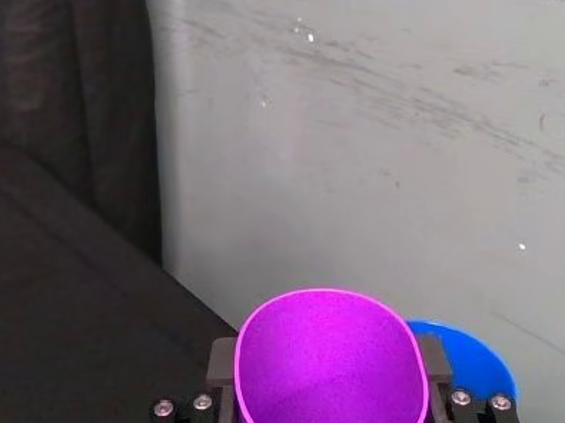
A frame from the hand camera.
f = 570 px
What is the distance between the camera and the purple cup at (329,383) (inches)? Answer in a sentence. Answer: The z-distance from the camera to the purple cup at (329,383) is 6.9 inches.
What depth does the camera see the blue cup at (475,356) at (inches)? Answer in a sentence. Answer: From the lens, the blue cup at (475,356) is about 9.6 inches away.
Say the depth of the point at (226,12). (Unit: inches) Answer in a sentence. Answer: The range from the camera to the point at (226,12) is 31.6 inches.
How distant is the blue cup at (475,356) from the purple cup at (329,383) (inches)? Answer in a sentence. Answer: The distance from the purple cup at (329,383) to the blue cup at (475,356) is 3.8 inches.
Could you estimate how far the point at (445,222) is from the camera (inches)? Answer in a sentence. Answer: The depth of the point at (445,222) is 24.5 inches.
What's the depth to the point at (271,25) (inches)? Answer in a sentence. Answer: The point at (271,25) appears at a camera distance of 29.1 inches.
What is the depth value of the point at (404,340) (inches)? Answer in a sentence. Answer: From the lens, the point at (404,340) is about 6.3 inches away.
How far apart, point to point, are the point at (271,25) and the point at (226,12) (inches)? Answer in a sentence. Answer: The point at (271,25) and the point at (226,12) are 3.9 inches apart.
